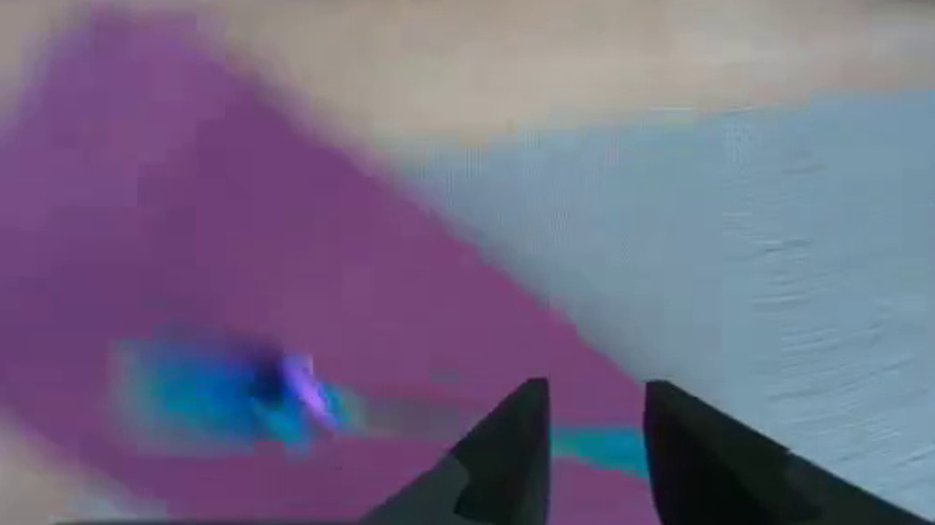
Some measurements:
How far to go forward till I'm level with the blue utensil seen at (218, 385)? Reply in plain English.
The blue utensil seen at (218, 385) lies ahead of the gripper tips, along the gripper axis, by 0.064 m.

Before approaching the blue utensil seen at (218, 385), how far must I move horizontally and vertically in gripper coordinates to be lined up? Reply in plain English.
The sideways and vertical offset from the gripper's axis to the blue utensil seen at (218, 385) is 0.112 m to the left and 0.028 m down.

